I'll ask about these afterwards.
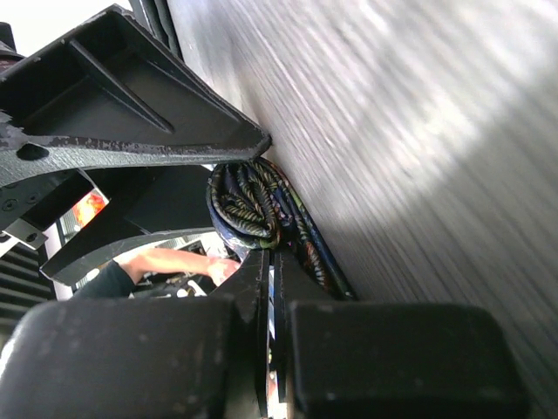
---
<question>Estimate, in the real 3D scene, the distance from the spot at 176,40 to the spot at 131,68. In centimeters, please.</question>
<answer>17.0 centimetres</answer>
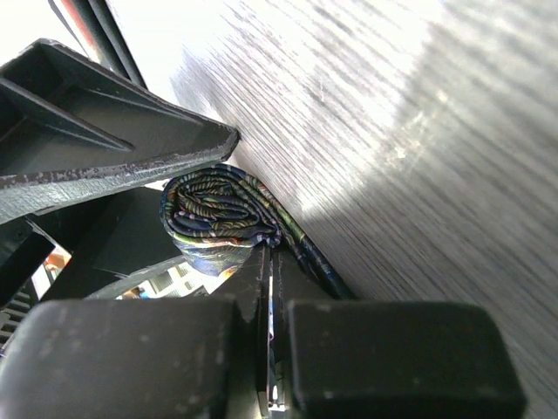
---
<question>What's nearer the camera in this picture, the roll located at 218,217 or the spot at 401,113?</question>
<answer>the spot at 401,113</answer>
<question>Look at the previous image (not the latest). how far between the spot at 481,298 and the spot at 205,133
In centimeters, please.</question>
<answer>10.7 centimetres</answer>
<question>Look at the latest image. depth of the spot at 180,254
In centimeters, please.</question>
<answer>16.8 centimetres</answer>
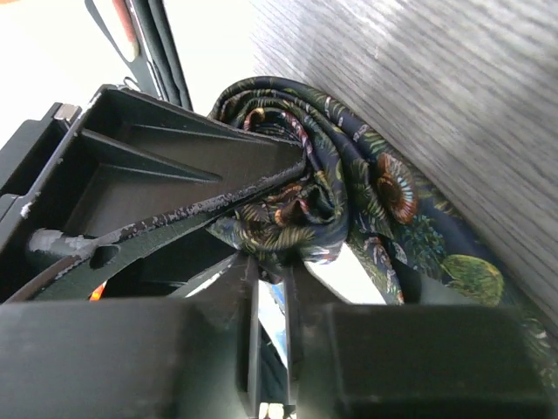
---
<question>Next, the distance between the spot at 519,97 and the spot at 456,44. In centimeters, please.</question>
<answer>1.8 centimetres</answer>
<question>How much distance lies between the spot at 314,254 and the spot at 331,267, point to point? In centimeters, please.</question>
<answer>9.5 centimetres</answer>
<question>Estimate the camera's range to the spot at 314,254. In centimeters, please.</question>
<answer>12.6 centimetres</answer>
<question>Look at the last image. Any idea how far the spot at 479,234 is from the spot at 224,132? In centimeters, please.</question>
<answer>9.5 centimetres</answer>
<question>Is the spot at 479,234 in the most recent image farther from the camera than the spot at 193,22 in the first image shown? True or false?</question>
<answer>false</answer>
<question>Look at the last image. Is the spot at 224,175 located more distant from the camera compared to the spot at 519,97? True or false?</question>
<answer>true</answer>
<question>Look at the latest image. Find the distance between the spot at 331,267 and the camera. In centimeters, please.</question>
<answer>21.6 centimetres</answer>
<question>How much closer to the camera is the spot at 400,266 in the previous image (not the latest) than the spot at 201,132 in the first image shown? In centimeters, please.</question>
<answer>5.5 centimetres</answer>
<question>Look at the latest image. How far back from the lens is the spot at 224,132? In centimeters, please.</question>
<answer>13.5 centimetres</answer>
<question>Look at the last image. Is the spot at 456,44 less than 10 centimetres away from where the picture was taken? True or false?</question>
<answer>true</answer>
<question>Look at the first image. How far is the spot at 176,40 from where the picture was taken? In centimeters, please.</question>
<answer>28.7 centimetres</answer>
